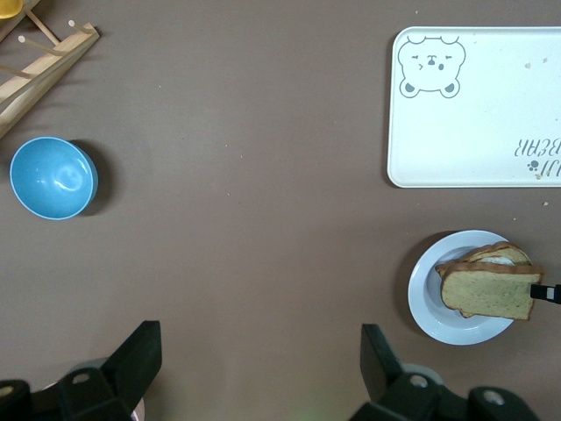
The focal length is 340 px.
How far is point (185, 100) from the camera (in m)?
0.58
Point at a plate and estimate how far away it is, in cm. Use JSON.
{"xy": [429, 294], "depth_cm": 62.8}
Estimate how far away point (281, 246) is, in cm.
62.4
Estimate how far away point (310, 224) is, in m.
0.62
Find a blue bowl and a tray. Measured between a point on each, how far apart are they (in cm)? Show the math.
Blue bowl: pixel (53, 177), depth ~ 58.4 cm
Tray: pixel (478, 105), depth ~ 58.8 cm
Difference across the image ~ 75.0 cm
Depth difference = 58.8 - 58.4 = 0.4 cm
Distance = sqrt(difference across the image**2 + depth difference**2) = sqrt(75.0**2 + 0.4**2) = 75.0 cm
